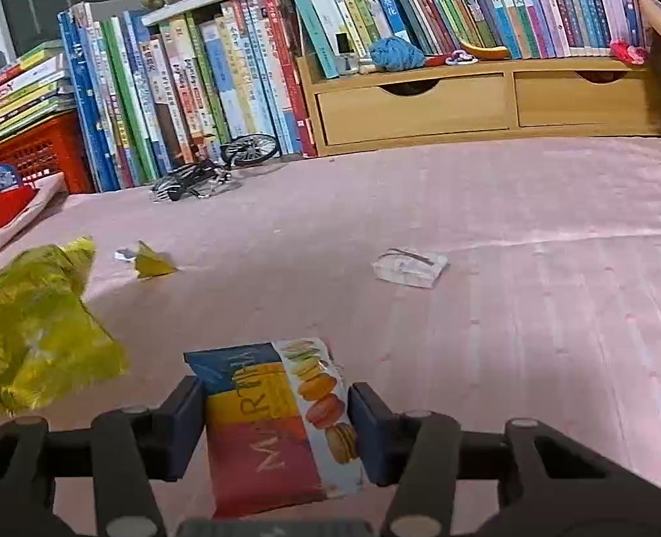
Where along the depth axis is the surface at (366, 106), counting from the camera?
57.4 centimeters
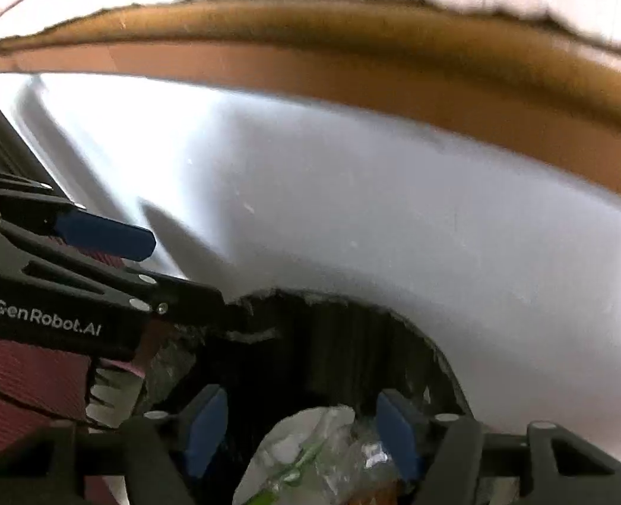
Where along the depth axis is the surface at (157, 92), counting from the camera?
33.9 centimeters
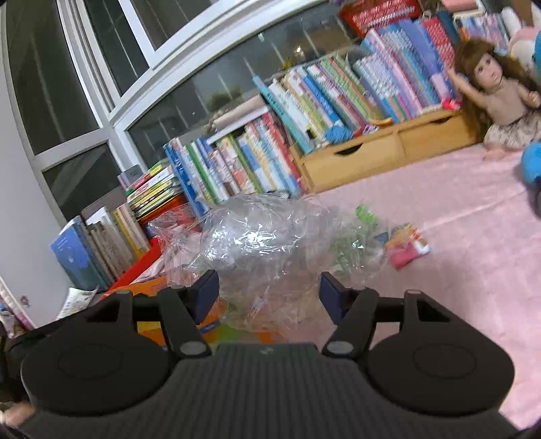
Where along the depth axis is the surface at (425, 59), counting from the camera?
41.5 centimeters
